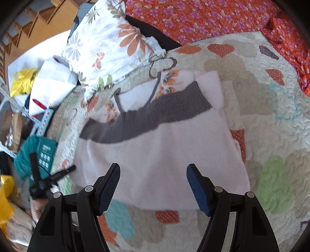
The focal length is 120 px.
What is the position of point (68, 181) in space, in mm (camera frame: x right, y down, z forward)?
(-309, 175, 328)

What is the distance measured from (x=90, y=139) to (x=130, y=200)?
20.5 cm

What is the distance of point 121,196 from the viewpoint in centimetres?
19.8

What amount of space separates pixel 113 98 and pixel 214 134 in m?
0.344

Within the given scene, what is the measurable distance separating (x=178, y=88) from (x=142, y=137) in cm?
13.5

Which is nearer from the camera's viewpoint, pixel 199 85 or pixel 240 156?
pixel 240 156

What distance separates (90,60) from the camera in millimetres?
396

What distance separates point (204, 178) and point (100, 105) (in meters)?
0.461

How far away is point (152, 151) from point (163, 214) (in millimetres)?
111

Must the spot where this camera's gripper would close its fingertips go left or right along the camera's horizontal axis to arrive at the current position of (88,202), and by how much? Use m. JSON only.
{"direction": "left", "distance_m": 0.042}

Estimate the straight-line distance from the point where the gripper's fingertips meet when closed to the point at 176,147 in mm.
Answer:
70

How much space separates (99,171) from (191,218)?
21.1cm

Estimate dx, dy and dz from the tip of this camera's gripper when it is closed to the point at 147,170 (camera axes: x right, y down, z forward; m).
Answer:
(-0.010, 0.028, 0.070)

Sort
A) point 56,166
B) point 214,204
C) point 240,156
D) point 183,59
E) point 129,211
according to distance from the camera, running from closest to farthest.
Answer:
point 214,204 → point 240,156 → point 129,211 → point 183,59 → point 56,166

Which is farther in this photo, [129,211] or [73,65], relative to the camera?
[73,65]

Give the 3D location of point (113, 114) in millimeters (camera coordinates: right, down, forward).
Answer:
(-122, -58, 352)

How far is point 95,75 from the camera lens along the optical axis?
0.432 m

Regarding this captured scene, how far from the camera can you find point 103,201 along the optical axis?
0.069m

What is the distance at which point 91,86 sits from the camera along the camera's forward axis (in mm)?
477

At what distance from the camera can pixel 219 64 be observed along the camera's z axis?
0.233 metres

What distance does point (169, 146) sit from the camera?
0.194 meters

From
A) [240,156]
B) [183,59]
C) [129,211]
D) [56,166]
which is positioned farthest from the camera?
[56,166]

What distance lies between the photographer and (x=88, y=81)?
470 millimetres

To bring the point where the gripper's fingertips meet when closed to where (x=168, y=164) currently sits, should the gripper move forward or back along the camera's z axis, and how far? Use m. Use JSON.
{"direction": "forward", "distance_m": 0.057}

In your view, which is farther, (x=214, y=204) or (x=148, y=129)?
(x=148, y=129)

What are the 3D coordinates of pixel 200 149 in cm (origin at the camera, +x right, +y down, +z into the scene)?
(7.1, 2.5, 16.8)

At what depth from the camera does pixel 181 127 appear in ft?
0.642
